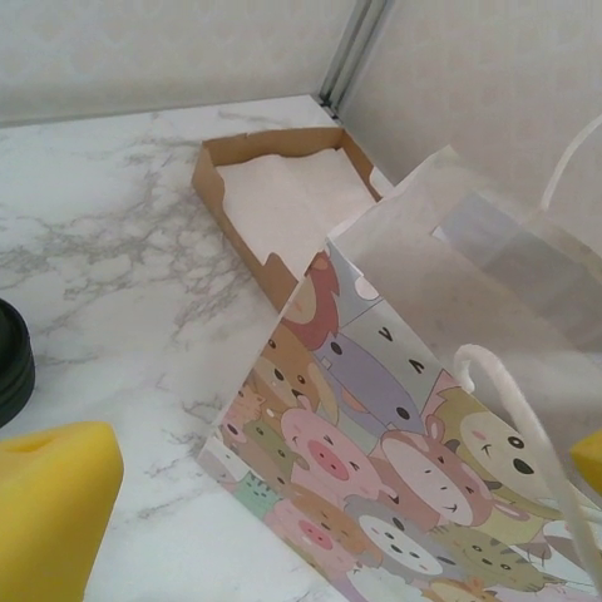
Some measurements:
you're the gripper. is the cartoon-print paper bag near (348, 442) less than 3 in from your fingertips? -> no
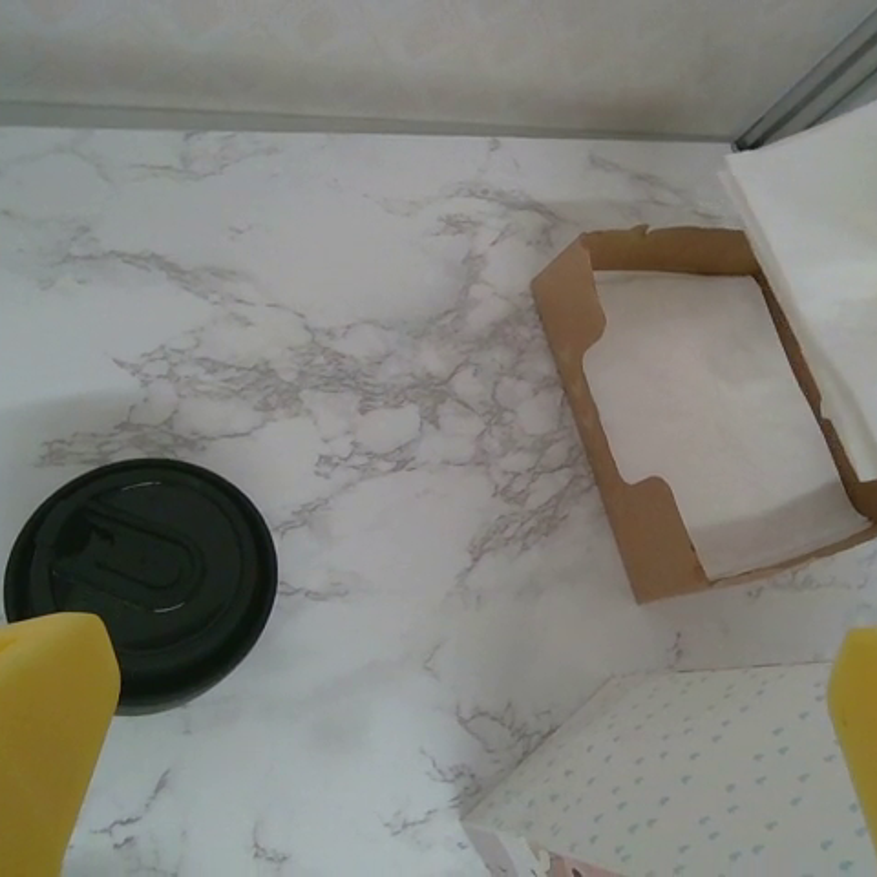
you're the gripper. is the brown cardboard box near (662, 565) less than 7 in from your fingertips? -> no
